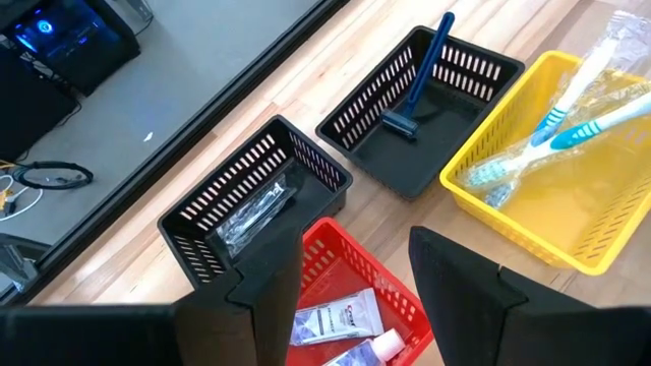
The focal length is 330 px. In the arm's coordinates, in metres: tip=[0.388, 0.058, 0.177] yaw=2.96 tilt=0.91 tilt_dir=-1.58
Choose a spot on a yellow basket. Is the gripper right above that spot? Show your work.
Yellow basket: pixel (573, 217)
Spot straight below the gripper: (391, 325)
Offset right in the picture ≈ 0.152 m
Offset up in the picture ≈ 0.075 m
Picture right, in the arm's axes = (cos(yaw), sin(yaw)) = (cos(2.96), sin(2.96)) = (-0.984, 0.181)
Picture up, in the arm's axes = (-sin(yaw), cos(yaw)) = (-0.181, -0.984)
Move = offset right × picture right + offset up × picture up = 0.152 × (-0.984, 0.181) + 0.075 × (-0.181, -0.984) = (-0.163, -0.046) m
New position = tip + move = (0.388, 0.058) + (-0.163, -0.046) = (0.225, 0.012) m
Length of the move = √((-0.163)² + (-0.046)²) = 0.169 m
Lined up (within 0.02 m)? 0.169 ≥ 0.02, so no
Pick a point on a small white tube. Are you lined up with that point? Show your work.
Small white tube: pixel (342, 319)
Spot straight below the gripper: (391, 325)
Offset right in the picture ≈ -0.038 m
Offset up in the picture ≈ 0.005 m
Picture right, in the arm's axes = (cos(yaw), sin(yaw)) = (cos(2.96), sin(2.96)) = (-0.984, 0.181)
Picture up, in the arm's axes = (-sin(yaw), cos(yaw)) = (-0.181, -0.984)
Move = offset right × picture right + offset up × picture up = -0.038 × (-0.984, 0.181) + 0.005 × (-0.181, -0.984) = (0.036, -0.012) m
New position = tip + move = (0.388, 0.058) + (0.036, -0.012) = (0.424, 0.046) m
Length of the move = √(0.036² + (-0.012)²) = 0.038 m
Lined up (within 0.02 m)? 0.038 ≥ 0.02, so no
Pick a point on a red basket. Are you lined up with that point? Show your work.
Red basket: pixel (342, 269)
Spot straight below the gripper: (391, 325)
Offset right in the picture ≈ -0.038 m
Offset up in the picture ≈ 0.048 m
Picture right, in the arm's axes = (cos(yaw), sin(yaw)) = (cos(2.96), sin(2.96)) = (-0.984, 0.181)
Picture up, in the arm's axes = (-sin(yaw), cos(yaw)) = (-0.181, -0.984)
Move = offset right × picture right + offset up × picture up = -0.038 × (-0.984, 0.181) + 0.048 × (-0.181, -0.984) = (0.029, -0.054) m
New position = tip + move = (0.388, 0.058) + (0.029, -0.054) = (0.417, 0.004) m
Length of the move = √(0.029² + (-0.054)²) = 0.061 m
Lined up (within 0.02 m)? 0.061 ≥ 0.02, so no
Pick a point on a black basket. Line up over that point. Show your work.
Black basket: pixel (475, 74)
Spot straight below the gripper: (391, 325)
Offset right in the picture ≈ 0.104 m
Offset up in the picture ≈ 0.214 m
Picture right, in the arm's axes = (cos(yaw), sin(yaw)) = (cos(2.96), sin(2.96)) = (-0.984, 0.181)
Picture up, in the arm's axes = (-sin(yaw), cos(yaw)) = (-0.181, -0.984)
Move = offset right × picture right + offset up × picture up = 0.104 × (-0.984, 0.181) + 0.214 × (-0.181, -0.984) = (-0.141, -0.192) m
New position = tip + move = (0.388, 0.058) + (-0.141, -0.192) = (0.247, -0.134) m
Length of the move = √((-0.141)² + (-0.192)²) = 0.238 m
Lined up already (within 0.02 m)? 0.238 ≥ 0.02, so no
